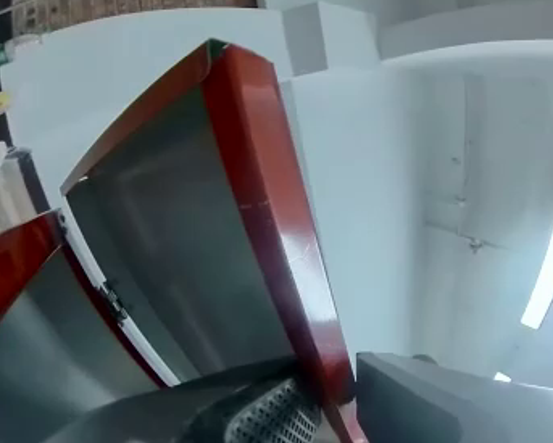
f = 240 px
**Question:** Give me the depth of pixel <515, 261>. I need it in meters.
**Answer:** 1.821 m.

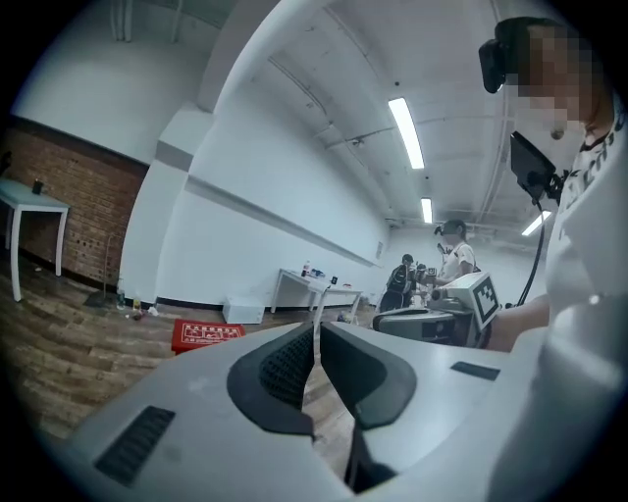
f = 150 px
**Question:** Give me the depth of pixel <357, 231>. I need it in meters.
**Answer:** 3.522 m.

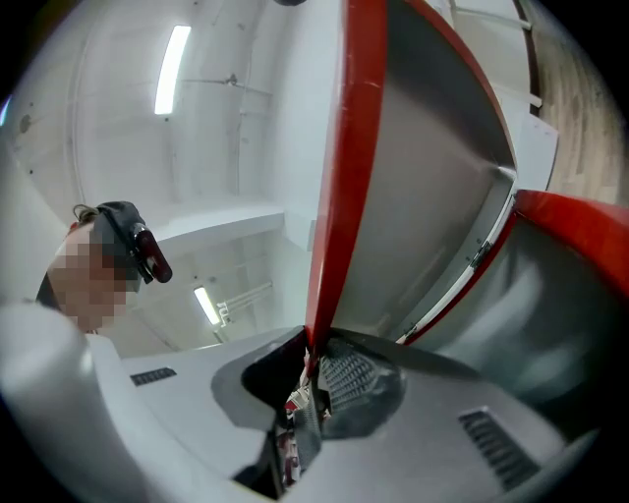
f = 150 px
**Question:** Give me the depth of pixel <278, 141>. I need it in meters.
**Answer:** 1.787 m.

